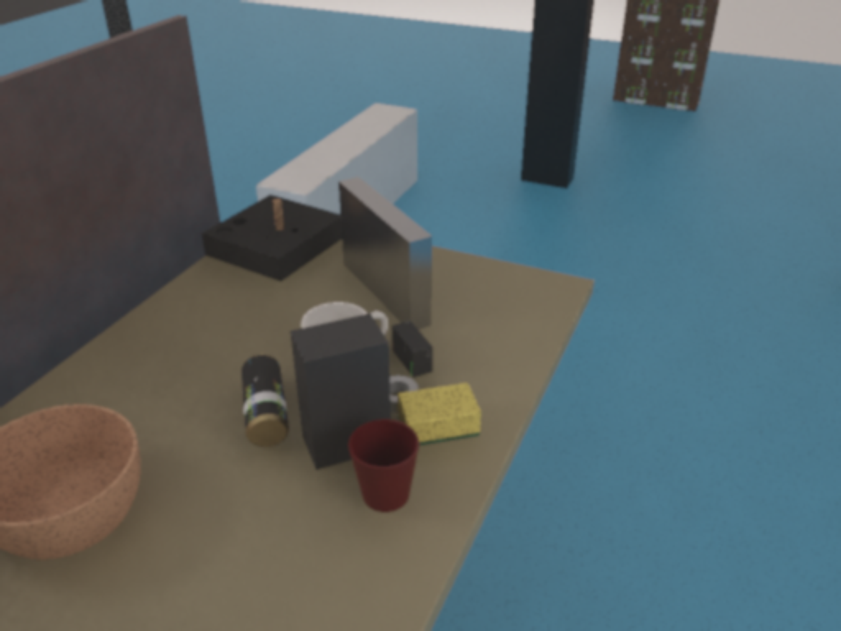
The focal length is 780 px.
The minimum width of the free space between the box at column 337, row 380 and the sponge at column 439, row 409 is 2.0 cm.
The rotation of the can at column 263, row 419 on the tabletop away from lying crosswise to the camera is 77 degrees.
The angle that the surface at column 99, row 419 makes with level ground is 86 degrees.
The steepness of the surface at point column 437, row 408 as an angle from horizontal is 0 degrees.
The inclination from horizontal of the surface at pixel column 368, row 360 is 90 degrees.
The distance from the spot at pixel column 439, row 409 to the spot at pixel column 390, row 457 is 9.6 cm.
